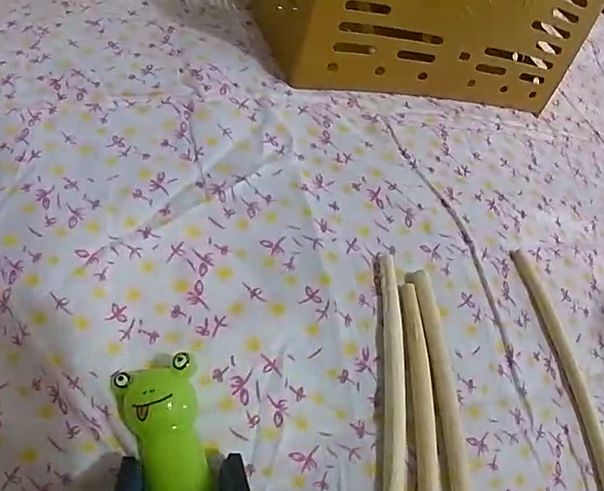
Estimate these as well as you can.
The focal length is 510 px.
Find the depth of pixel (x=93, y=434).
About 114 mm.
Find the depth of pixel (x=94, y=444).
About 112 mm.
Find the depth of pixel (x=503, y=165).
About 222 mm.
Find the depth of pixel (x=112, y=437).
About 115 mm.
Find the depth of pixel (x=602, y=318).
About 188 mm.
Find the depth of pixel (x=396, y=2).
About 187 mm.
